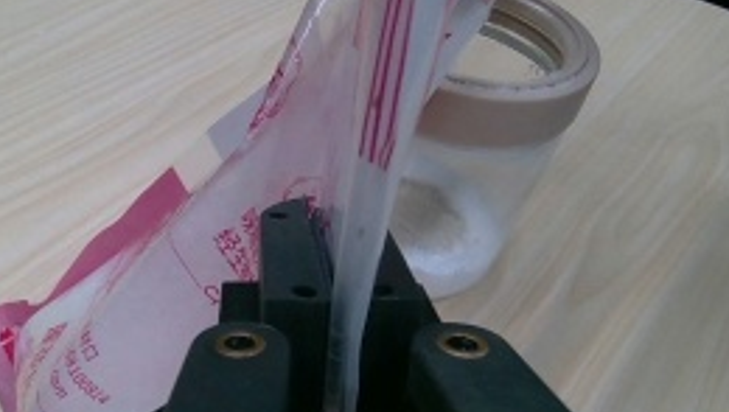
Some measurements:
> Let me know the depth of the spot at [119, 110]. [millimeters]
281 mm
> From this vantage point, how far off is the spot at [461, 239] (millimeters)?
213 mm
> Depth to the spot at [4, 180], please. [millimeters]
235 mm
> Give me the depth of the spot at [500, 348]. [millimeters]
77 mm
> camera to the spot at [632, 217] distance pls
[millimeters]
299 mm
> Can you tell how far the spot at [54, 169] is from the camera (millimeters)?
245 mm
